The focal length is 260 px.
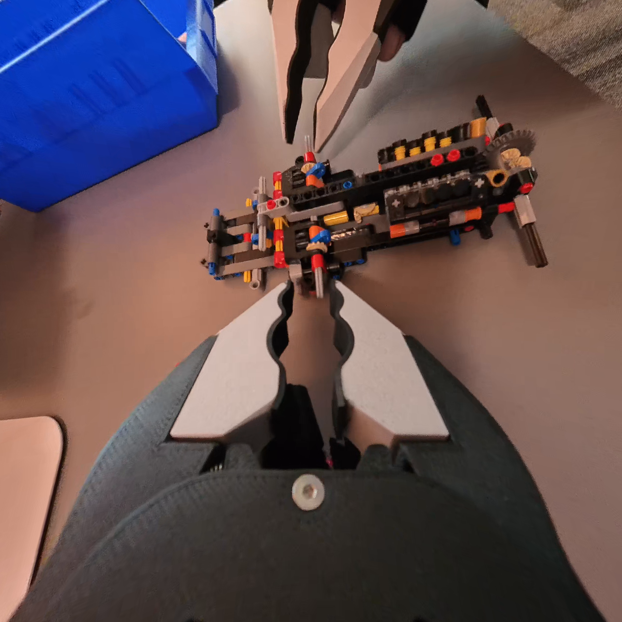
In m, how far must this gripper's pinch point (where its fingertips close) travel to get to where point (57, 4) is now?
0.463

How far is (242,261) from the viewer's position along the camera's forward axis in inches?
7.38

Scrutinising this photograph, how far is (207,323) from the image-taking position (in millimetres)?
192

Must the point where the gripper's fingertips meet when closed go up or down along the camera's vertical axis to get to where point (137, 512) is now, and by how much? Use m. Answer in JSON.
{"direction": "down", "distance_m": 0.052}

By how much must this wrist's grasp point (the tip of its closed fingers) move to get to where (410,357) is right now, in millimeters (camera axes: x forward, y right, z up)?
(-67, 32, -30)

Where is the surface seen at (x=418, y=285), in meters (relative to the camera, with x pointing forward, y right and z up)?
(0.155, 0.064, 0.015)

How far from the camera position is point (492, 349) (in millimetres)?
133

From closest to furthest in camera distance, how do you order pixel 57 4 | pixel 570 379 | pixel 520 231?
pixel 570 379, pixel 520 231, pixel 57 4

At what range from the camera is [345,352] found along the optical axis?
106mm

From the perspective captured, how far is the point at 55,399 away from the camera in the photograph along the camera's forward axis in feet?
0.694

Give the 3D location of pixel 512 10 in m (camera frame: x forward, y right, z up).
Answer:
(1.184, 0.917, 1.365)

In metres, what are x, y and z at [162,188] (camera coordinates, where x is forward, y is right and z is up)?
(0.263, -0.149, 0.123)

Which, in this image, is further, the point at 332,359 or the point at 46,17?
the point at 46,17

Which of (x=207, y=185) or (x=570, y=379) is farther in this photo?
(x=207, y=185)

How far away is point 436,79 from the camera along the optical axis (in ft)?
0.663

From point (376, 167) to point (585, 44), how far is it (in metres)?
1.610

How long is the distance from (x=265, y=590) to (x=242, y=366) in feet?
0.168

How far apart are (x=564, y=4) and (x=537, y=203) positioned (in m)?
1.833

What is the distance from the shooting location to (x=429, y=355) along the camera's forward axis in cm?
8.6

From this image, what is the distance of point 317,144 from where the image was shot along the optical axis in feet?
0.582

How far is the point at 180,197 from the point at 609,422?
1.072 feet

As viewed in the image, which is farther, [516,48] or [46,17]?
[46,17]

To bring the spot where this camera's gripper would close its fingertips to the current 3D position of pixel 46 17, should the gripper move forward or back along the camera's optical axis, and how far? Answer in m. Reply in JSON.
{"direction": "forward", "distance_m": 0.152}

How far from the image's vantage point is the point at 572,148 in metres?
0.154

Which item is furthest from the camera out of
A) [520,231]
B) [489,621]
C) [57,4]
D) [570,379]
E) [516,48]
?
[57,4]

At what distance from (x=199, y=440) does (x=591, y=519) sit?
154 mm

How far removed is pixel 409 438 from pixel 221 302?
0.164m
